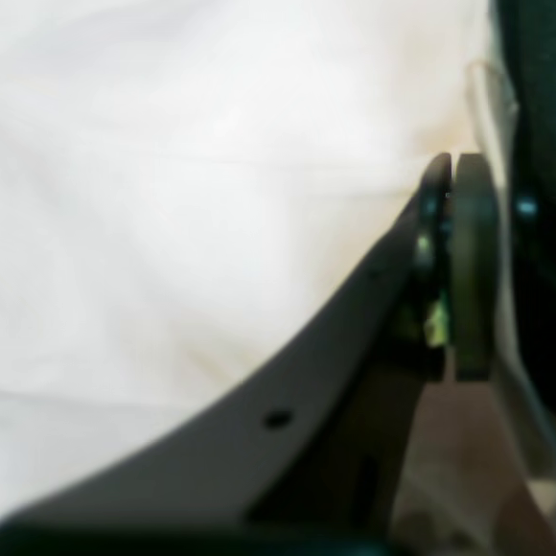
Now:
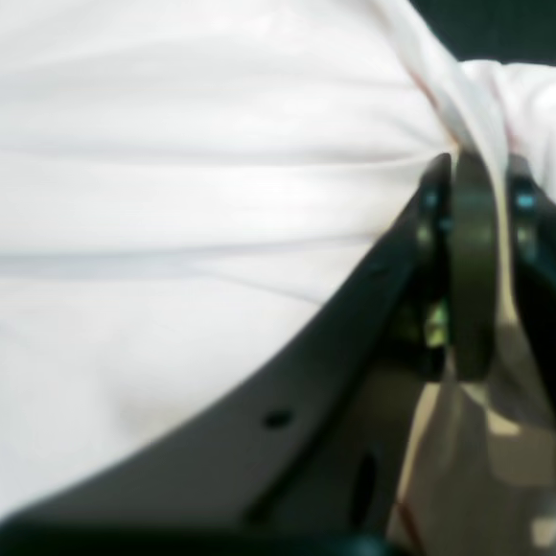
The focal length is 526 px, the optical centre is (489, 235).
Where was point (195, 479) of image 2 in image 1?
on the gripper
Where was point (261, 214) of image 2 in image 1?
hidden
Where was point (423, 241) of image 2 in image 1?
on the gripper
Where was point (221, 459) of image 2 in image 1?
on the gripper
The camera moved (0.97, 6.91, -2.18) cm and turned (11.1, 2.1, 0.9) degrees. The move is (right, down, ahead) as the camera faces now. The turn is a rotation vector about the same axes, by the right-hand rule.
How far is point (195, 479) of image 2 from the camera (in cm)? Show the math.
In image 1: it moves with the camera, so can't triangulate
Depth ≈ 5.0 cm
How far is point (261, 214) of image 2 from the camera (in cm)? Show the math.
In image 1: hidden, so can't triangulate
Depth ≈ 14.5 cm
